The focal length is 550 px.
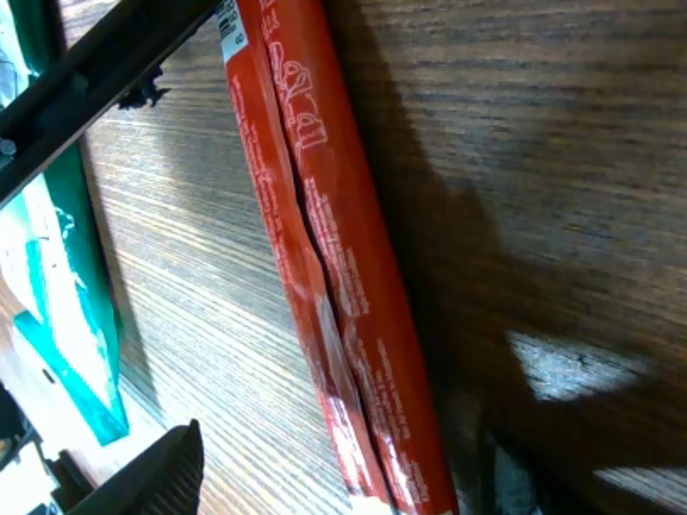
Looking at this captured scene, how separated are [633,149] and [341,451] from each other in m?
0.07

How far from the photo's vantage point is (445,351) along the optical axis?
9.7 centimetres

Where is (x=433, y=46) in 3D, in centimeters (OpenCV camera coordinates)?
(1.3, -3.0, 7.7)

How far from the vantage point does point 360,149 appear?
90mm

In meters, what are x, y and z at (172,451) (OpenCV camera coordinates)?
(-0.025, 0.028, 0.080)

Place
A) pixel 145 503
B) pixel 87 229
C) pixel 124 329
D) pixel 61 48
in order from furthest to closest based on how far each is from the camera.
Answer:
1. pixel 124 329
2. pixel 87 229
3. pixel 61 48
4. pixel 145 503

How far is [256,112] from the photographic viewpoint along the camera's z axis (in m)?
0.10

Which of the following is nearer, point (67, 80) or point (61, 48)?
point (67, 80)

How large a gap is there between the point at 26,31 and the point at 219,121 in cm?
9.3

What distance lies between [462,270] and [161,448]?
53 millimetres

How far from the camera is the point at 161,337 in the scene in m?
0.20

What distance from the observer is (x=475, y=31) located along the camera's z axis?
2.82 inches

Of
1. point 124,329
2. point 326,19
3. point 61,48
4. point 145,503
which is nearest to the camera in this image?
point 145,503

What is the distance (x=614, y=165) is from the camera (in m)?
0.07

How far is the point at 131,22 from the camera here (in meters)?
0.09

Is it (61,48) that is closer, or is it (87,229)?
(61,48)

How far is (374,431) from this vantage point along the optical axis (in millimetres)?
94

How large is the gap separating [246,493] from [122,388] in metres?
0.11

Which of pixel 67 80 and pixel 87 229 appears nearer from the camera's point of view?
pixel 67 80

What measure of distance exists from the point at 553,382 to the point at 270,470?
0.12m

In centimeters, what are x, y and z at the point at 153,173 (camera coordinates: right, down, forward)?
(-5.5, -2.4, 15.9)

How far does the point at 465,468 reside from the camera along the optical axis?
104 millimetres
